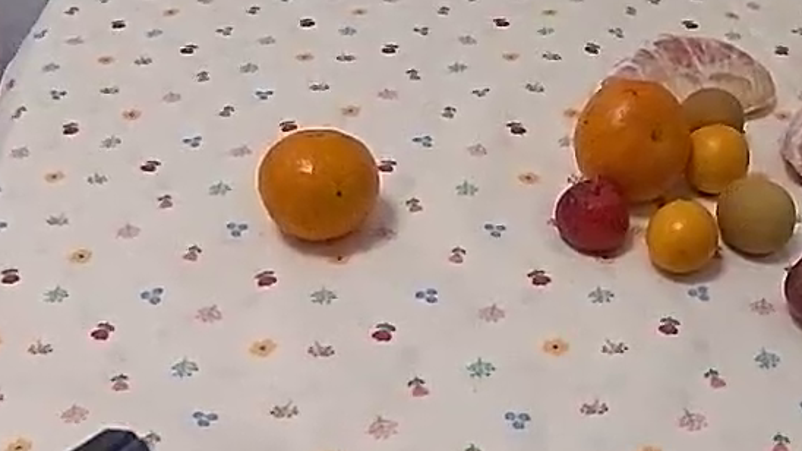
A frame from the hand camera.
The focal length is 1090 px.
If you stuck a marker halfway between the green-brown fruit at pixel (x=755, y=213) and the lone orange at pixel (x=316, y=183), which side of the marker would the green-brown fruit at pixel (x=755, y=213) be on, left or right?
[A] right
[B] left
A
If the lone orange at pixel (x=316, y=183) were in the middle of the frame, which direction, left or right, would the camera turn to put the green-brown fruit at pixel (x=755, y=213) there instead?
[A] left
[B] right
B
